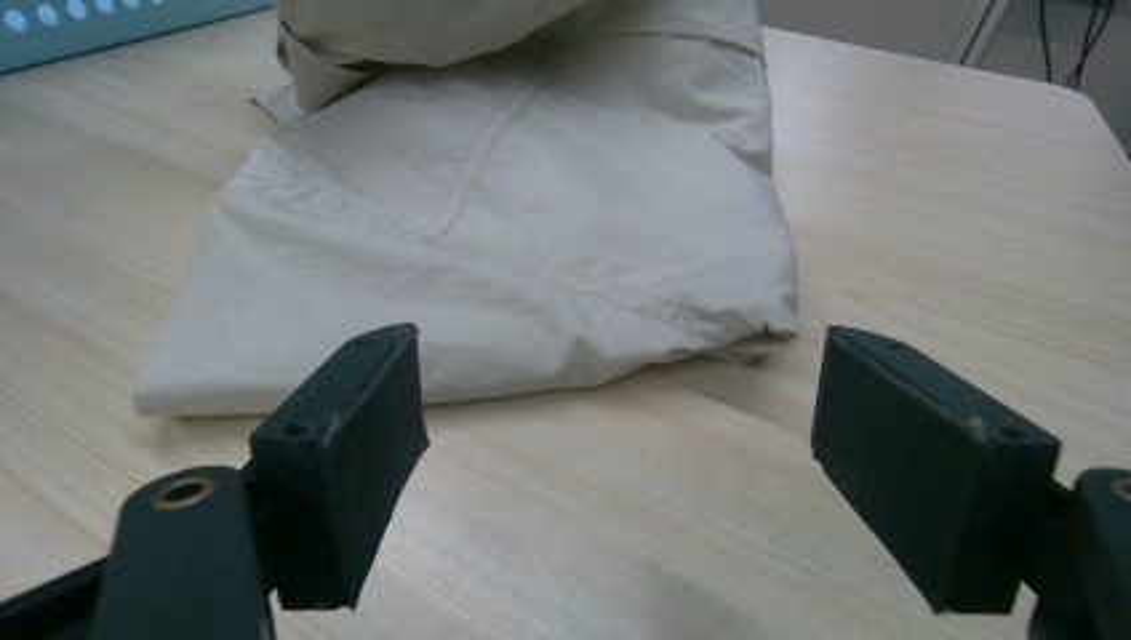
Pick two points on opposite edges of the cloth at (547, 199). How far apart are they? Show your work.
Real size ≈ 21.8 cm
Edges: (197, 253), (770, 166)
Size in the image = √((770 − 197)² + (253 − 166)²) = 580 px
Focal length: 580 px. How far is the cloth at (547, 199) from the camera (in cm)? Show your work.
Depth = focal length × real size / size in the image = 580 × 21.8 / 580 = 21.8 cm
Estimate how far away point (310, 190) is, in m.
0.207
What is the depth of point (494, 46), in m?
0.242
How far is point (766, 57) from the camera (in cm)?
40.9
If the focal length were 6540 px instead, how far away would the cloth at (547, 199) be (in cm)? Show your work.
Depth = focal length × real size / size in the image = 6540 × 21.8 / 580 = 245.8 cm
